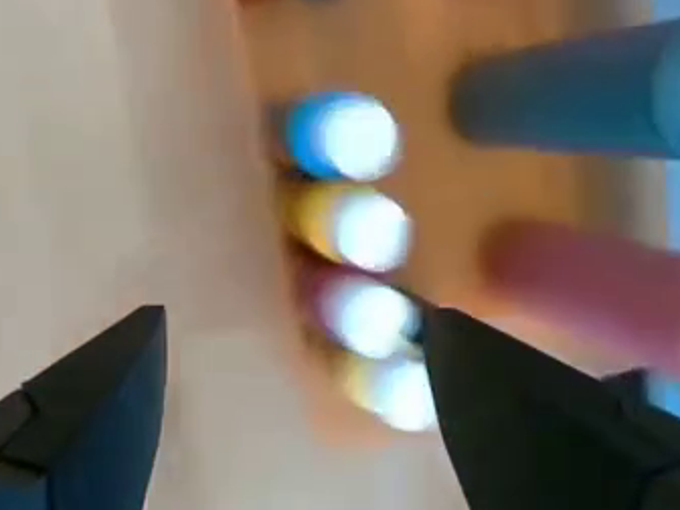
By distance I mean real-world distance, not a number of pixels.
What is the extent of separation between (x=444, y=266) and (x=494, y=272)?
0.099 ft

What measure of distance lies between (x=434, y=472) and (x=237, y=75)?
0.248 m

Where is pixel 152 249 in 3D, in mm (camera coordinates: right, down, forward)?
(-92, -3, 312)

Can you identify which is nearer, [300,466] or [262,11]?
[262,11]

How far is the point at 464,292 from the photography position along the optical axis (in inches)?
14.84

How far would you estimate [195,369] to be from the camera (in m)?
0.332

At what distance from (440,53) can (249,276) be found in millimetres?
150

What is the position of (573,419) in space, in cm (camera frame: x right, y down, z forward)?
(2.4, 1.7, 7.3)

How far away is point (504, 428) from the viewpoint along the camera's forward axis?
85mm

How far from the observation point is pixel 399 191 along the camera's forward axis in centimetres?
35.1

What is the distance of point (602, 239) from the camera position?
12.94 inches

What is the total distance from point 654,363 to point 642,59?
0.392ft

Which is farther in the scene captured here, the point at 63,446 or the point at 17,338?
the point at 17,338

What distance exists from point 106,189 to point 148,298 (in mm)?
58

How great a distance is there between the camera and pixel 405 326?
0.253 m

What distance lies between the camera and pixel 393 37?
33.3cm

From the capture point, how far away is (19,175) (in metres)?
0.283

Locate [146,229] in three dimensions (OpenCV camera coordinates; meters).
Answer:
(-0.094, -0.012, 0.308)

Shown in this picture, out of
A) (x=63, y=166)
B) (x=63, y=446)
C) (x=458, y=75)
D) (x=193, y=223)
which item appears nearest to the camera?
(x=63, y=446)

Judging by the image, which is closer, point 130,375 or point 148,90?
point 130,375

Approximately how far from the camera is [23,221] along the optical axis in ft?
0.943

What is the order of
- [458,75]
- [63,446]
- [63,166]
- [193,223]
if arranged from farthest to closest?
1. [458,75]
2. [193,223]
3. [63,166]
4. [63,446]

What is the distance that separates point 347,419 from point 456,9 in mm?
224
